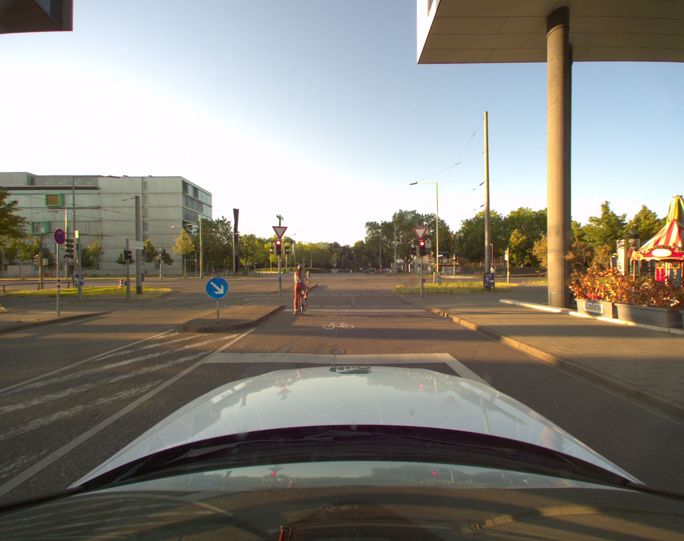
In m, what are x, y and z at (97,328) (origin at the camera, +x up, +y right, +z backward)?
(-1.75, -7.48, -7.67)

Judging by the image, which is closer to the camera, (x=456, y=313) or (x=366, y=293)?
(x=456, y=313)

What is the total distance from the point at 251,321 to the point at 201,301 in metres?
8.32

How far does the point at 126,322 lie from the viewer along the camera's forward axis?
854 cm

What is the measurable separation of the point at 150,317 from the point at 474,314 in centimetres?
1134

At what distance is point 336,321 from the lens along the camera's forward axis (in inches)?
309

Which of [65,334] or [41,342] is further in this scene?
[65,334]

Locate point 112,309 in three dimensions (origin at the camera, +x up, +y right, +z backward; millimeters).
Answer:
(-1854, -10999, -11984)

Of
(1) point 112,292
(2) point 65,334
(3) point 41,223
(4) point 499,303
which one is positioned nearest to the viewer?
(2) point 65,334

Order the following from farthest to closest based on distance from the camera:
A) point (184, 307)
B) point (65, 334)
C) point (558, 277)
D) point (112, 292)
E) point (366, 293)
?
point (112, 292), point (366, 293), point (184, 307), point (558, 277), point (65, 334)

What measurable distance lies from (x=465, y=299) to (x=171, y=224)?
7820 centimetres

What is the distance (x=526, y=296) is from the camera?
43.5ft

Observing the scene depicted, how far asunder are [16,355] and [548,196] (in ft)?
50.5

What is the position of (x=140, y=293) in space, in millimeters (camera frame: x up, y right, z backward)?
(-1589, -13668, -16941)

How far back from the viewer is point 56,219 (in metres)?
68.3

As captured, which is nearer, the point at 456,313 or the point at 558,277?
the point at 456,313

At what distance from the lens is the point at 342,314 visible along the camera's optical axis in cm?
904

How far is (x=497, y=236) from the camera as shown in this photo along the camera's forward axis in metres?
58.5

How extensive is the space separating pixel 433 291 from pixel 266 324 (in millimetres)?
12186

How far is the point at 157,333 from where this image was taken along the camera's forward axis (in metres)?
6.52

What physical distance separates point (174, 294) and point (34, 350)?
1324cm

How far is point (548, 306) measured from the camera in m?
8.83

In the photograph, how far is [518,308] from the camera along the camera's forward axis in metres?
9.22
